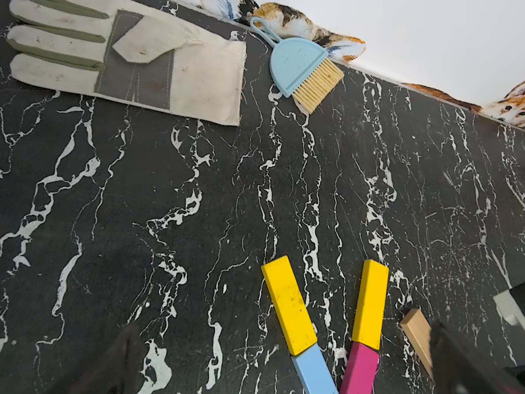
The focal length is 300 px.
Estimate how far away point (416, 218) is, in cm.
43.9
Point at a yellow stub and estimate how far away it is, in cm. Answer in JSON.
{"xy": [286, 296], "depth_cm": 31.5}
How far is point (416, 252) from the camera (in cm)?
41.9
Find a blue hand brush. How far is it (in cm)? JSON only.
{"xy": [304, 73], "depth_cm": 44.5}
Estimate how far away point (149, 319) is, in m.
0.275
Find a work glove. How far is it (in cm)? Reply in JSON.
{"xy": [169, 68], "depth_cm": 36.6}
